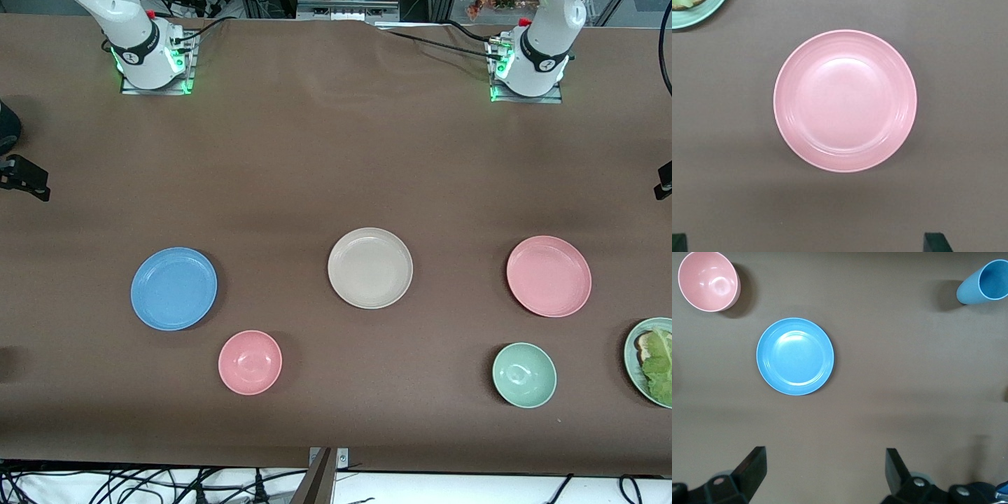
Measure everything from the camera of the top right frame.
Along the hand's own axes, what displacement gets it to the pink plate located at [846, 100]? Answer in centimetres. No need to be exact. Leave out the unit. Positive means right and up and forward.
(+3, +1, +41)
